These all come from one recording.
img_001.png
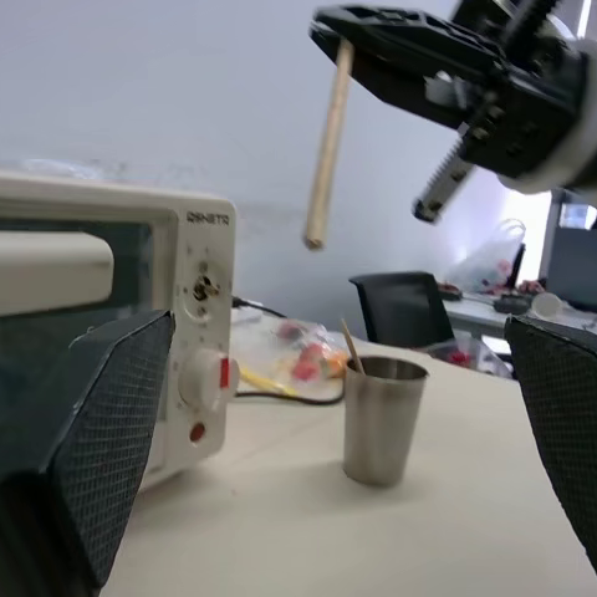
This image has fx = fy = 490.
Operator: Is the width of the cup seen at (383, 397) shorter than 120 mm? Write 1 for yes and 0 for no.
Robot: 1
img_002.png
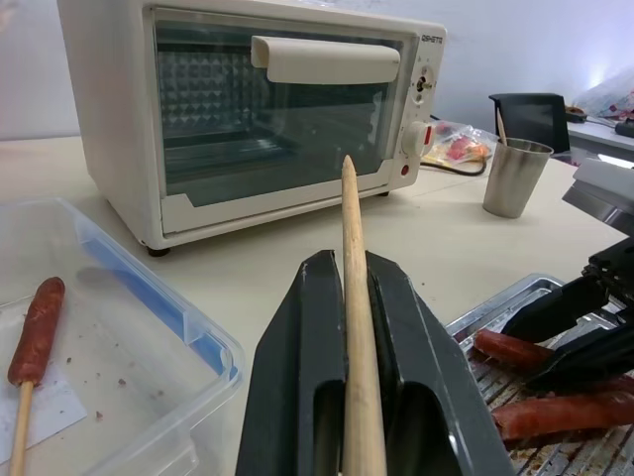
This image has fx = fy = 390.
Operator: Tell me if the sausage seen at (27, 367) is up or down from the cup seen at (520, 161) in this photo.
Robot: Down
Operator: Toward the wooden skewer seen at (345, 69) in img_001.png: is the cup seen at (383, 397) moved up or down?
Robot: Up
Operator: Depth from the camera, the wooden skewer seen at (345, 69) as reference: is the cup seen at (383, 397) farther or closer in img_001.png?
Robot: Farther
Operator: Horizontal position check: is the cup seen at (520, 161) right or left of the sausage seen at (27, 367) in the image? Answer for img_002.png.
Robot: Right
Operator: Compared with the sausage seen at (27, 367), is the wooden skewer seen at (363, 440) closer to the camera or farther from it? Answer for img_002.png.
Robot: Closer
